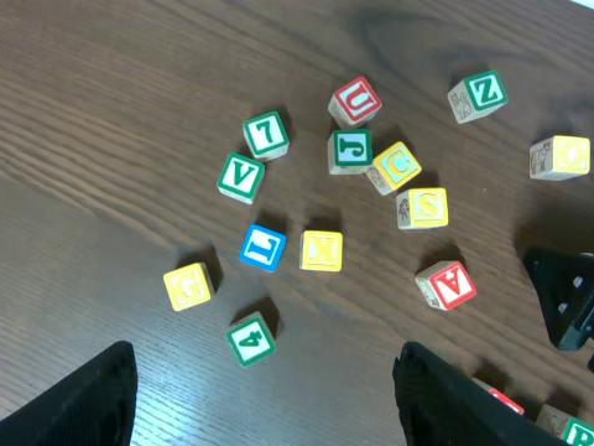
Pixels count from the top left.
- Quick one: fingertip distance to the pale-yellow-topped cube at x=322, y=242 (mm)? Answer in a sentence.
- The pale-yellow-topped cube at x=322, y=242 lies roughly 224 mm from the fingertips.
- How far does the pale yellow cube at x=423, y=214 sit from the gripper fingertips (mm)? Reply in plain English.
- Distance from the fingertips to the pale yellow cube at x=423, y=214: 259 mm.
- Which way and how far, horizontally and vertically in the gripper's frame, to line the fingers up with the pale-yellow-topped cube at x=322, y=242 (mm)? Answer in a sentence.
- The sideways and vertical offset from the gripper's axis to the pale-yellow-topped cube at x=322, y=242 is 47 mm right and 79 mm down.
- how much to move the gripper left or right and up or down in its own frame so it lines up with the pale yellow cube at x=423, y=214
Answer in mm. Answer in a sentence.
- Aligning the claw with the pale yellow cube at x=423, y=214 in the gripper's frame takes 127 mm right and 61 mm down.
